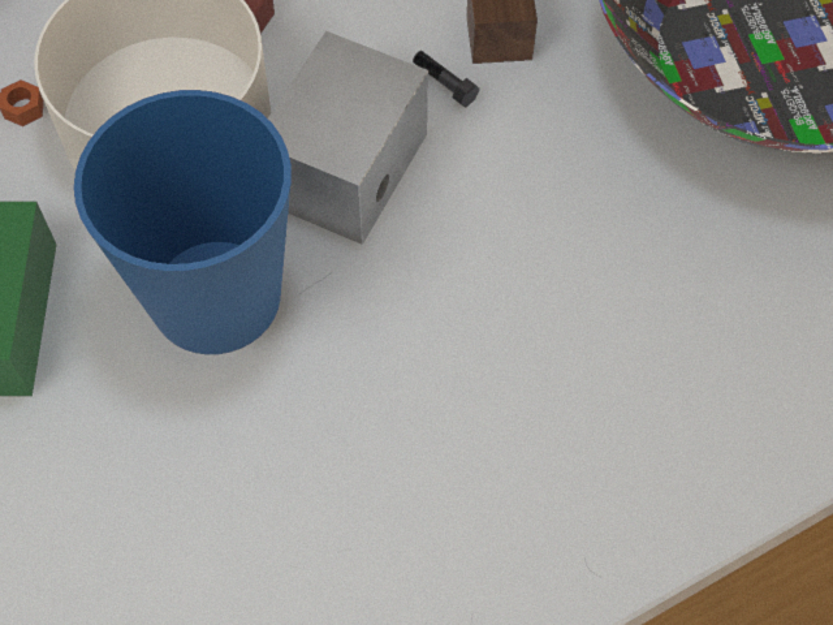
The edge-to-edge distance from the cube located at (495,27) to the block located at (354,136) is 51 mm.
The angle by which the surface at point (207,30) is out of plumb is 1°.
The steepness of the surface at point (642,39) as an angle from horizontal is 53°.
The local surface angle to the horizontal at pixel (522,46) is 90°.
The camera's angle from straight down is 28°.
